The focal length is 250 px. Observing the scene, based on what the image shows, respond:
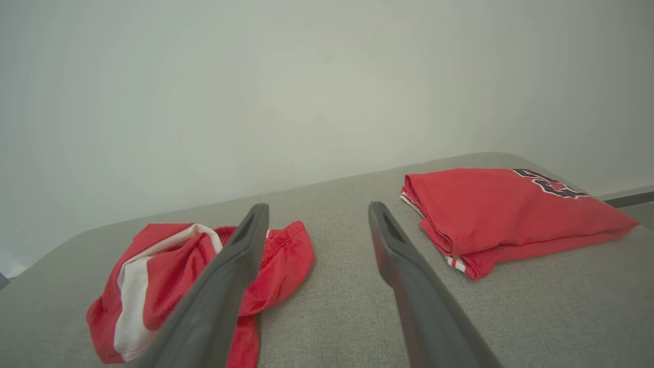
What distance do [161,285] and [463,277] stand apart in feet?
0.931

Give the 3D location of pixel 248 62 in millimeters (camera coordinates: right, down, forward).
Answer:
(-181, -319, 556)

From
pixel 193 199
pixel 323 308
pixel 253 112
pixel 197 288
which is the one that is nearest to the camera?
pixel 197 288

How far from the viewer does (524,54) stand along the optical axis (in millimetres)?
533

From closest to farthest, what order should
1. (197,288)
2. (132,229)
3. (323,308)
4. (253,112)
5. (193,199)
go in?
1. (197,288)
2. (323,308)
3. (132,229)
4. (253,112)
5. (193,199)

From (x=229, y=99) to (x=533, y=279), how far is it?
2.143ft

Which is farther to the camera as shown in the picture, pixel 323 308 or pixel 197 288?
pixel 323 308

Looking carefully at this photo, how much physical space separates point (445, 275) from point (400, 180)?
22.6 cm

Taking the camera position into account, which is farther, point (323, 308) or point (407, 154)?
point (407, 154)

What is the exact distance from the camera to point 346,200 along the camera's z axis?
0.423 metres

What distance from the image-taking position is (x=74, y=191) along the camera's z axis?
71.8 cm

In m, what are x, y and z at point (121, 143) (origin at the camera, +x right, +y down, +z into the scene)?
(-0.557, -0.160, 0.650)

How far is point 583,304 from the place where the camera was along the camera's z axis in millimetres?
205

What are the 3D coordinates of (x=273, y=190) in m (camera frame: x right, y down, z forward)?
(-0.157, -0.037, 0.707)

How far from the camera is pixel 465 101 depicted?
1.921ft

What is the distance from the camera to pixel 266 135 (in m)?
0.634

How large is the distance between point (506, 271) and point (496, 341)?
3.02 inches

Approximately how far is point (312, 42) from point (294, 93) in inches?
4.43

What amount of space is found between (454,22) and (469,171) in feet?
1.237

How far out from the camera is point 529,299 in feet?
0.718

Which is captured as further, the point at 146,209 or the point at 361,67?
the point at 146,209

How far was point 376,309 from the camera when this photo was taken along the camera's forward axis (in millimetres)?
240

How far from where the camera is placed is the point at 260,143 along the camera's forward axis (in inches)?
25.38
